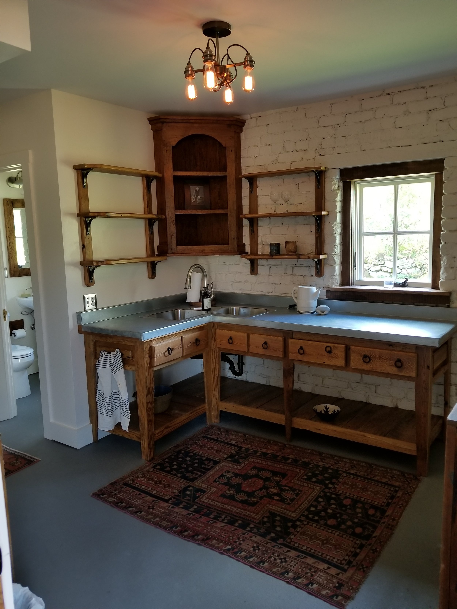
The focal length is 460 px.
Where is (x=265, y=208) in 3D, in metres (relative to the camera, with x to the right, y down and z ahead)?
(0.31, -0.80, 3.87)

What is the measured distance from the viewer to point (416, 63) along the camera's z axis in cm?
273

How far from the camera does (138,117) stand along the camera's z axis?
367cm

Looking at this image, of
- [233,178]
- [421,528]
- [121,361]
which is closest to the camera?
[421,528]

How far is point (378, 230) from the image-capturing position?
138 inches

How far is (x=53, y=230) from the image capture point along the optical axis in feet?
10.5

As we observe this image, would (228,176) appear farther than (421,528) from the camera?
Yes

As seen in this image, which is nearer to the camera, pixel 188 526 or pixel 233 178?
pixel 188 526

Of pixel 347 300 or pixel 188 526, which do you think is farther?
pixel 347 300

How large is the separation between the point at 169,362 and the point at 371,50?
2.25 metres

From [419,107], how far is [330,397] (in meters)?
2.20

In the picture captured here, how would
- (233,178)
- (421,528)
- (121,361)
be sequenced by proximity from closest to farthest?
1. (421,528)
2. (121,361)
3. (233,178)

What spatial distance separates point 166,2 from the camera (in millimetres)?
1945

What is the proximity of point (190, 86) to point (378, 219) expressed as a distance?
189cm

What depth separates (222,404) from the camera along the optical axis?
3631 mm

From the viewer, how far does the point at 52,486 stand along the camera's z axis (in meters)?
2.81

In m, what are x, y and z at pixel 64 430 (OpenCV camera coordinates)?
(-1.19, 0.92, 3.38)

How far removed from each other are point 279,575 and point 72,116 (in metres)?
3.02

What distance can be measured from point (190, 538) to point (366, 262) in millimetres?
2336

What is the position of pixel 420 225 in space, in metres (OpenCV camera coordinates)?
(1.37, -0.57, 3.31)

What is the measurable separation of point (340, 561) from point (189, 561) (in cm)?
69

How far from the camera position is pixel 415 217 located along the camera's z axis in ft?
10.9

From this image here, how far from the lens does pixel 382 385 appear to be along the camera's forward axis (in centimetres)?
349
